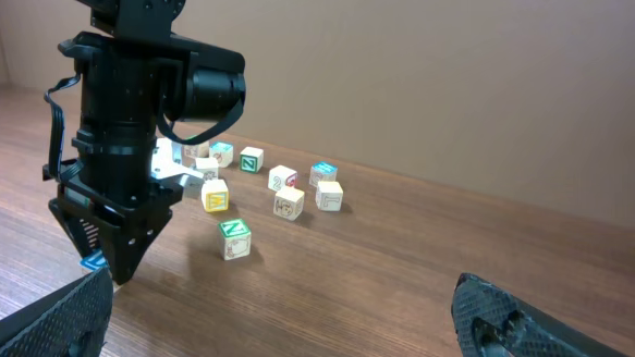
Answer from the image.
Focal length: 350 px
The gap between the jaw tips and the pale cube at (234,231) is about 28.9 cm.
Only counting the approach direction, the aeroplane cube at (215,188) is forward of the fingertip plane by 32.5 cm.
Compared with the jaws, the aeroplane cube at (215,188) is off to the left.
Seen from the wrist camera, the pale block at (290,197) is offset from the fingertips by 0.7 cm right.
